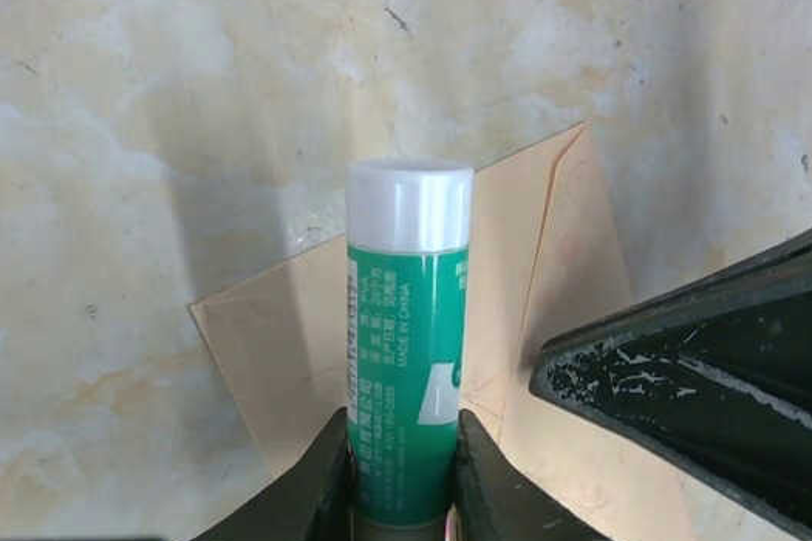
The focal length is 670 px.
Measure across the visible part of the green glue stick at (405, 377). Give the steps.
True span: about 1.8 cm
Edges: (348, 374), (459, 380)
Span in pixels = sqrt((459 - 348)^2 + (380 - 374)^2) = 111 px
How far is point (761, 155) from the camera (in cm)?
21.2
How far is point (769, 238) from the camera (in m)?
0.220
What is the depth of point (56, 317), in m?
0.122
